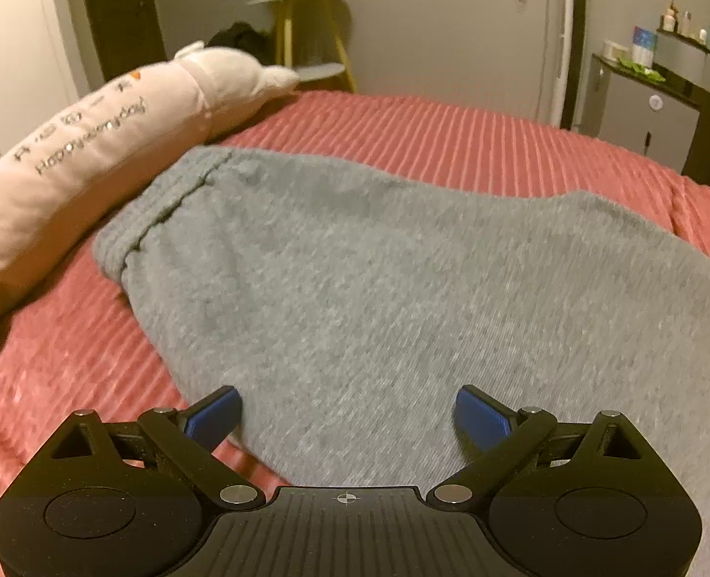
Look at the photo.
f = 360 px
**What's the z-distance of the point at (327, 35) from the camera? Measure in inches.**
approximately 60.6 inches

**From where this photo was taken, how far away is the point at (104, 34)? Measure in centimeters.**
approximately 165.9 centimeters

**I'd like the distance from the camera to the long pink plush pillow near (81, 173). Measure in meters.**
approximately 0.279 meters

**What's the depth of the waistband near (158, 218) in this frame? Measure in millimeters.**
approximately 230 millimeters

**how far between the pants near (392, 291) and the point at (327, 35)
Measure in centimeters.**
approximately 185.2 centimeters

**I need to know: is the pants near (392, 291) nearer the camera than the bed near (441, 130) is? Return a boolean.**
true

